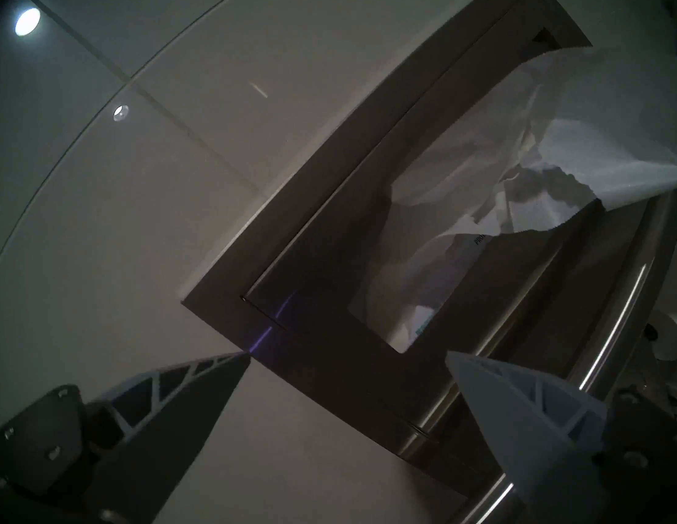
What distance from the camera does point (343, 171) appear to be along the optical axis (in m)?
0.19

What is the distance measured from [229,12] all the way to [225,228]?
0.15m

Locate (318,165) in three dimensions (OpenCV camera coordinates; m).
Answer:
(-0.013, -0.061, 0.187)

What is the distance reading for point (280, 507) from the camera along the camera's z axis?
0.19 meters

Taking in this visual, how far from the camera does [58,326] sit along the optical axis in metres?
0.16

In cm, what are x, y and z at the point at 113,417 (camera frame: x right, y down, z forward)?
(-5.4, 3.6, 6.1)

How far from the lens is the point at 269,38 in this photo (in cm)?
18.3

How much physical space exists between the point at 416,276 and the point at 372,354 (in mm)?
67

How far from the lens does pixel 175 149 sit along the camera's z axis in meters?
0.17

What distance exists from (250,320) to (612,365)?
248mm

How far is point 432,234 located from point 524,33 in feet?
0.68

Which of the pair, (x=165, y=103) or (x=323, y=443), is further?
(x=323, y=443)

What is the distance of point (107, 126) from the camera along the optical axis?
164 mm

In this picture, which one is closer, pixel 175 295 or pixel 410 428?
pixel 175 295

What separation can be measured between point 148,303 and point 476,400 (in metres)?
0.18

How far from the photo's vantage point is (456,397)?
0.22 metres

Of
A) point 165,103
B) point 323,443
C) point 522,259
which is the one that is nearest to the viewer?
point 165,103

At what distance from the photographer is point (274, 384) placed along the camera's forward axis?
19.0 centimetres

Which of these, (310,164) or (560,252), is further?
(560,252)

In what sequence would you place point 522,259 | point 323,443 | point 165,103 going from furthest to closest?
1. point 522,259
2. point 323,443
3. point 165,103

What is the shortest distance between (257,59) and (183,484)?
0.955 feet

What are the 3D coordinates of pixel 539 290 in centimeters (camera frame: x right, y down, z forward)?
(17.6, 2.4, 24.2)

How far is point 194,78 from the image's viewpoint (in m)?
0.17
